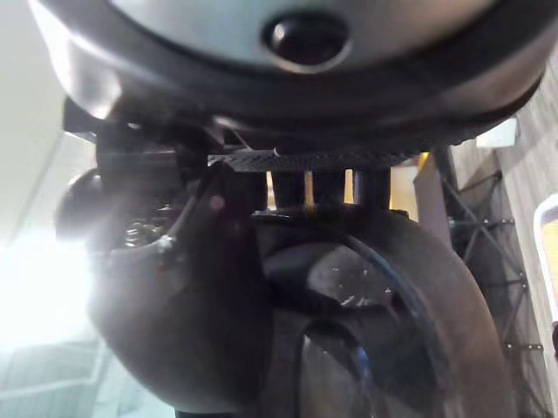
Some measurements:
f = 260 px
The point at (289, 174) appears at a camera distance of 0.113m.
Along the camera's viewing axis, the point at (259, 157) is 0.070m out.
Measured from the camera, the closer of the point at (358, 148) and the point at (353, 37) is the point at (353, 37).
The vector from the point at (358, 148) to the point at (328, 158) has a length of 0.009m.
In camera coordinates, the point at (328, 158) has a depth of 0.071m.
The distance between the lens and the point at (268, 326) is 0.080m.
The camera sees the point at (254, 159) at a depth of 0.071m.
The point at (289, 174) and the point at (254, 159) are 0.043m apart.
